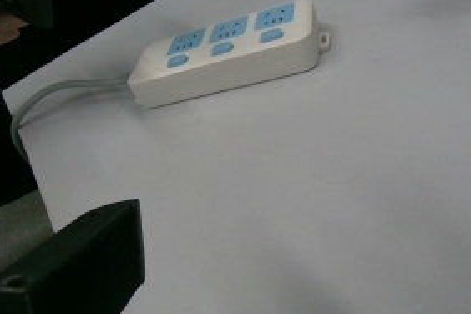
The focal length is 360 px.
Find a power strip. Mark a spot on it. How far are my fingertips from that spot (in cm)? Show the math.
Where the fingertips would meet: pixel (308, 204), depth ≈ 11.2 cm
Power strip: pixel (261, 45), depth ≈ 27.5 cm
Forward = object depth - fingertip depth = 27.5 - 11.2 = 16.3 cm
Right of the fingertips ≈ -2.3 cm
Down from the fingertips ≈ -11.1 cm
Straight-line distance = sqrt(forward^2 + right^2 + down^2) = sqrt(16.3^2 + (-2.3)^2 + (-11.1)^2) = 19.9 cm
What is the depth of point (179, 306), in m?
0.19
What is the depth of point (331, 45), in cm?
29.6
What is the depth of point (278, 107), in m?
0.27
